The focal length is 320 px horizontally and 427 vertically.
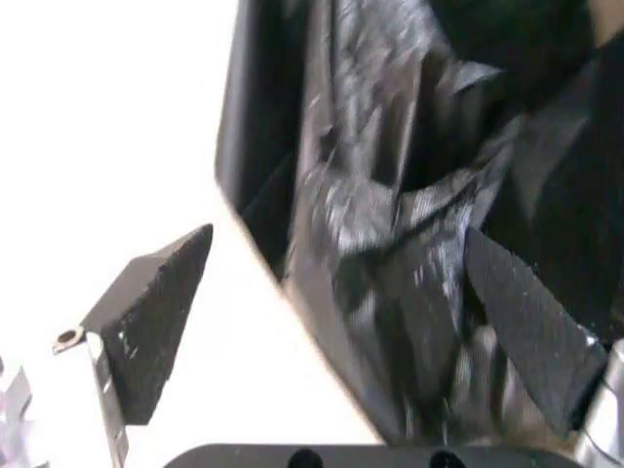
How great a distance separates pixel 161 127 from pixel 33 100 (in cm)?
6.9

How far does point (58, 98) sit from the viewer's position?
18.7cm

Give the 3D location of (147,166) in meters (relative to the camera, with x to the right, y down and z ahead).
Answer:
(-0.109, -0.035, 0.211)

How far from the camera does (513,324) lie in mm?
85

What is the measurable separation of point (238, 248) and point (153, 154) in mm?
77

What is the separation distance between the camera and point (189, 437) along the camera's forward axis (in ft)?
0.83

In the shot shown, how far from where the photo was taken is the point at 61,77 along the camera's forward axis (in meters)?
0.19

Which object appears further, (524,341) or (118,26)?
(118,26)

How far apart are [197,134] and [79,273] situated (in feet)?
0.34

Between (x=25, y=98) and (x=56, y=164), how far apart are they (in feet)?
0.10

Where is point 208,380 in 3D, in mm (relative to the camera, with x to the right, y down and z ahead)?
(-81, 87, 252)

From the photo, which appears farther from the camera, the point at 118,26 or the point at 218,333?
the point at 218,333

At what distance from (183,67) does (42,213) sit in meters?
0.11

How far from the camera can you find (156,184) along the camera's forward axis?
215mm

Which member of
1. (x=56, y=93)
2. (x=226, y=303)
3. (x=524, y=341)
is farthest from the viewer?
(x=226, y=303)

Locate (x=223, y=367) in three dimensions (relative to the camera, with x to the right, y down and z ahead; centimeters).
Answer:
(-7.0, 8.0, 25.6)

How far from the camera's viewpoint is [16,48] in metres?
0.18

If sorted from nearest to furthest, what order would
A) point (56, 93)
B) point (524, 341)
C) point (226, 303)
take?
point (524, 341), point (56, 93), point (226, 303)

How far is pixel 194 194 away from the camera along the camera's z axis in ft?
0.74

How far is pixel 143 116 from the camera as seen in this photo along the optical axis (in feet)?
0.67

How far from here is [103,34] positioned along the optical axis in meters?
0.19

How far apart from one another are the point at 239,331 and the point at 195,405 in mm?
55
